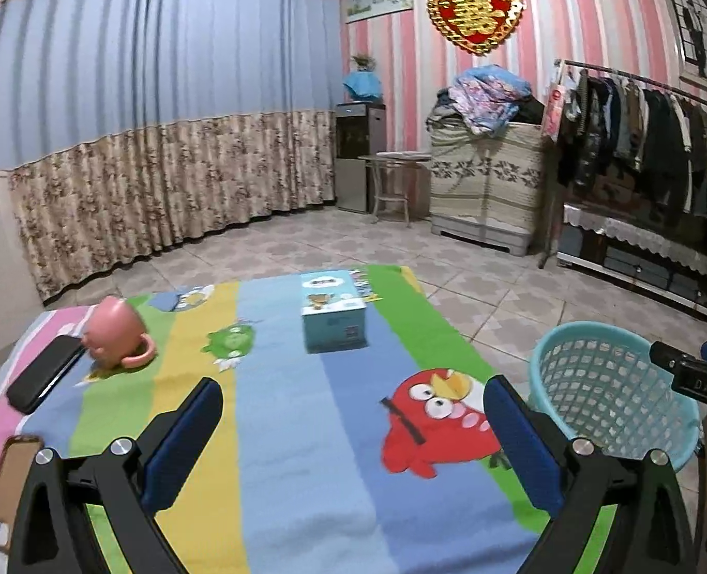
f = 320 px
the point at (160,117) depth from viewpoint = 1.72 m
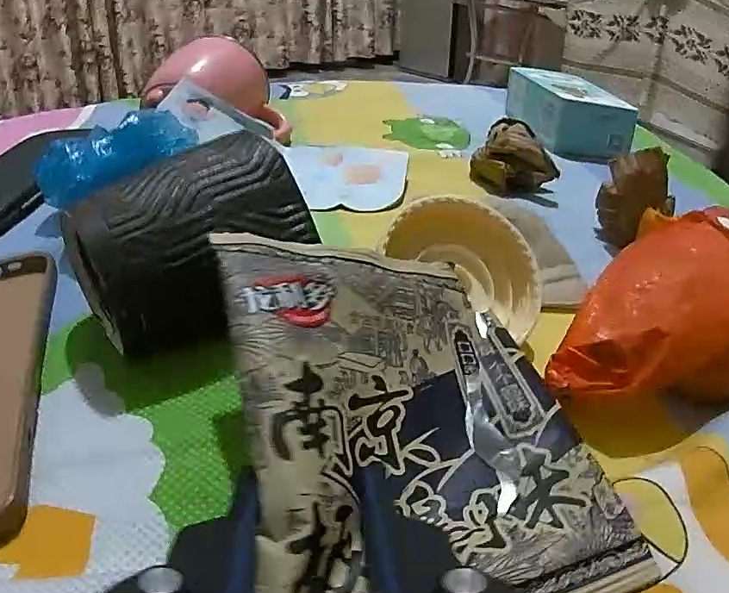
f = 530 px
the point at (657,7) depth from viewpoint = 1.63 m
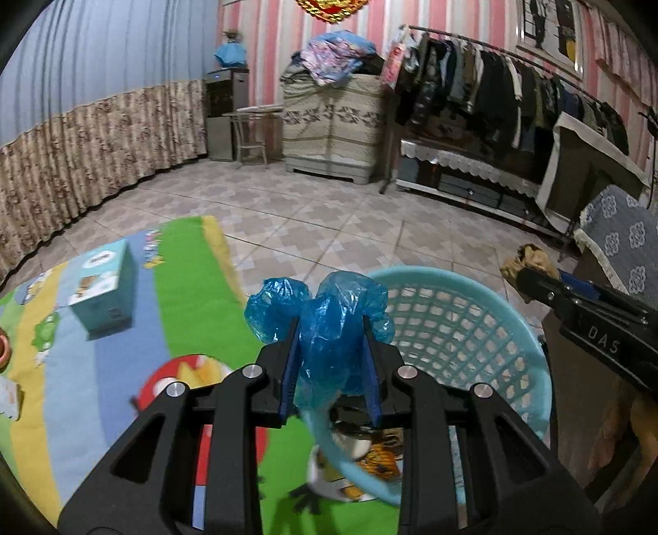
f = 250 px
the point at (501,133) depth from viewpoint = 1.21 m
